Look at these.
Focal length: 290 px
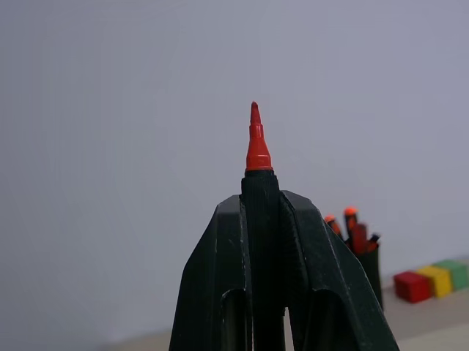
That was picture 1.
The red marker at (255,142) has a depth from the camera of 10 cm.
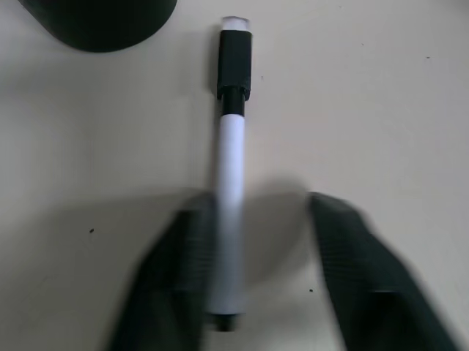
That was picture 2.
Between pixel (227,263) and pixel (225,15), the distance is 11 cm.
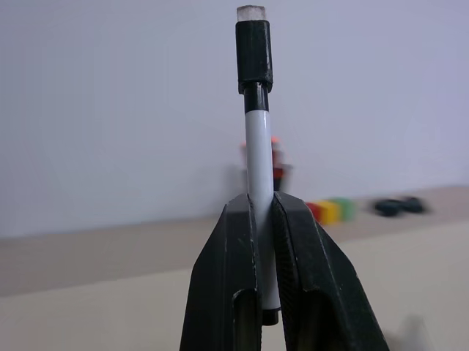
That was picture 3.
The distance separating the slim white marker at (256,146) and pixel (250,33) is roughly 4 cm.
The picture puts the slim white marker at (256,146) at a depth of 10 cm.
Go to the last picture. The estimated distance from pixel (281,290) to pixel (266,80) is 7 cm.
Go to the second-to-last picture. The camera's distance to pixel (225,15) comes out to 13 cm.
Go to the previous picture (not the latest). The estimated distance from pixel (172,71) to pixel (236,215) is 7 cm.
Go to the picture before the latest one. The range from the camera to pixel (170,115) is 12 cm.
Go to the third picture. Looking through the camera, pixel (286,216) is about 8 cm away.
